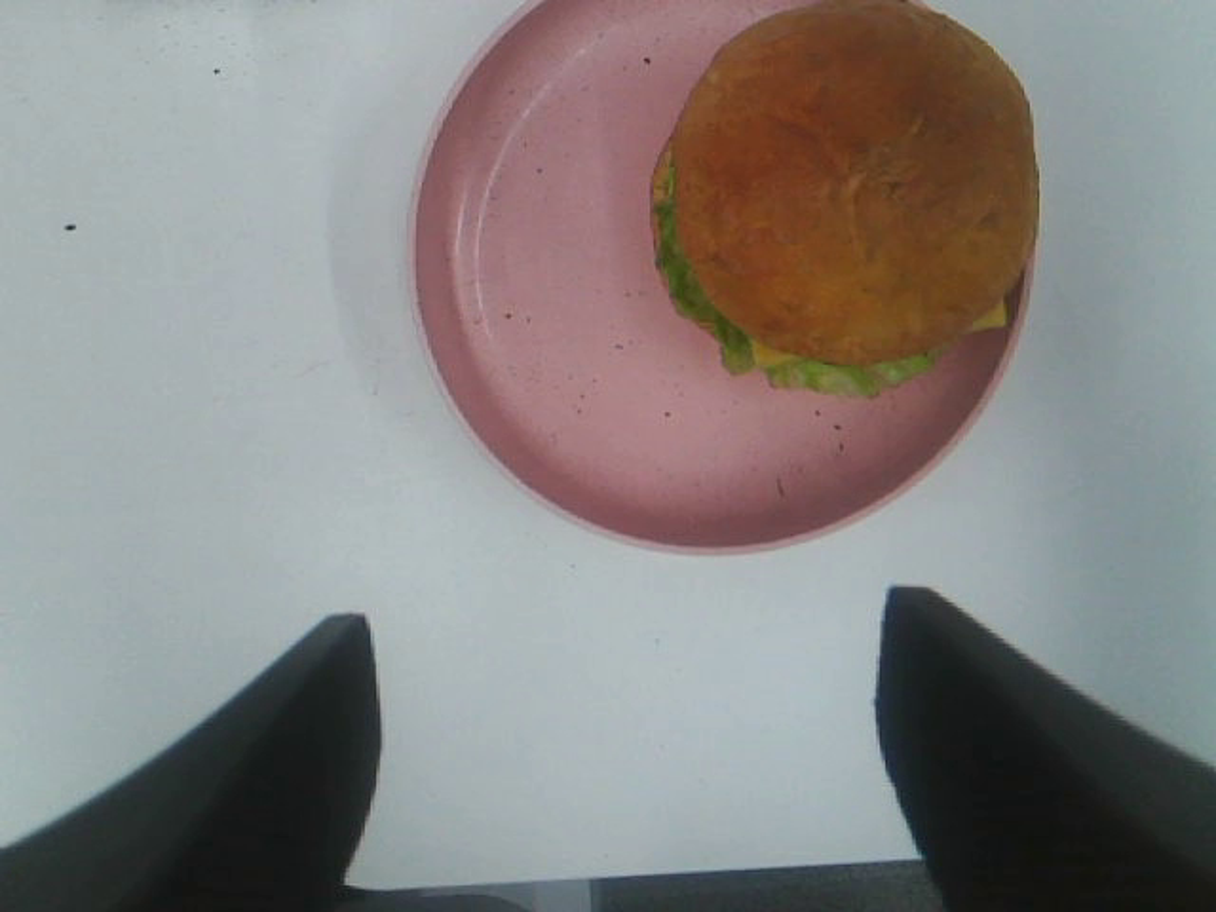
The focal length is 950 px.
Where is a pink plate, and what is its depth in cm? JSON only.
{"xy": [551, 344], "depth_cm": 35.1}
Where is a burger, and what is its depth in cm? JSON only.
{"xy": [846, 190], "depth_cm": 24.4}
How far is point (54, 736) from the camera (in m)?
0.369
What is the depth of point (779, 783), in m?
0.362
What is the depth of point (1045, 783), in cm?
7.6
